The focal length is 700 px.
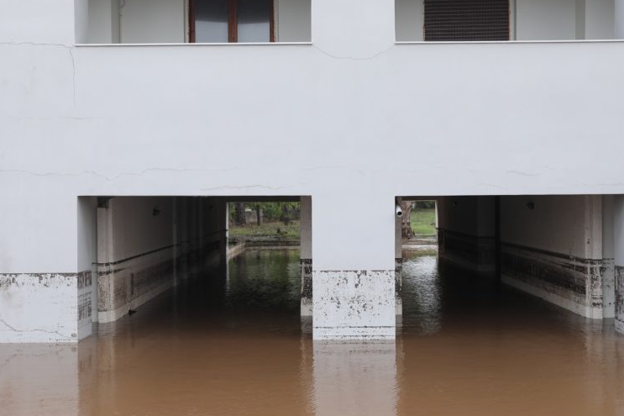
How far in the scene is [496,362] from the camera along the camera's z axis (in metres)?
8.98

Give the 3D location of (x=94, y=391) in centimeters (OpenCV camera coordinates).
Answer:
(-245, 207, 796)

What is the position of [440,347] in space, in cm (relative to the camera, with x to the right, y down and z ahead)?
(183, 198, 986)

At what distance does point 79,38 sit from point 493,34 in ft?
21.7

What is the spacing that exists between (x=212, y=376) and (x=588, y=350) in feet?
16.9

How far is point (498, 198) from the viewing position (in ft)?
56.6

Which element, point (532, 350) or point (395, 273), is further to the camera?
point (395, 273)

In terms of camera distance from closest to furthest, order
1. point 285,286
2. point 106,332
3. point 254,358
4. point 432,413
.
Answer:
point 432,413 → point 254,358 → point 106,332 → point 285,286

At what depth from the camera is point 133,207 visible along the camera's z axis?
43.1 feet

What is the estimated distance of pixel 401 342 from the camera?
10170 millimetres

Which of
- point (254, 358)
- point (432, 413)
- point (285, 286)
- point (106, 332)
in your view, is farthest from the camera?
point (285, 286)

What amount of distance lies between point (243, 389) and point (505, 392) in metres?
2.92

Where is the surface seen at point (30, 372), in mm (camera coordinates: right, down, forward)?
(-3496, 2047, 8803)

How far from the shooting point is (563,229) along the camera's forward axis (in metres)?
12.7

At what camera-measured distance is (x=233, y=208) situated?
3978 centimetres

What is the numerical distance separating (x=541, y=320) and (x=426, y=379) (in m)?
4.33

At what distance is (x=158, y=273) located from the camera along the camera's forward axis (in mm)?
15320

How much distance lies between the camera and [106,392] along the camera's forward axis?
789 cm

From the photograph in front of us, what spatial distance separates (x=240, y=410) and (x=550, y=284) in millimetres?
8418

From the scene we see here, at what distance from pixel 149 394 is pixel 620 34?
8270 millimetres

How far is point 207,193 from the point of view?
397 inches

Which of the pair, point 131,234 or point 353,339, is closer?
point 353,339

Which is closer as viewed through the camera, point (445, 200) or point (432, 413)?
point (432, 413)
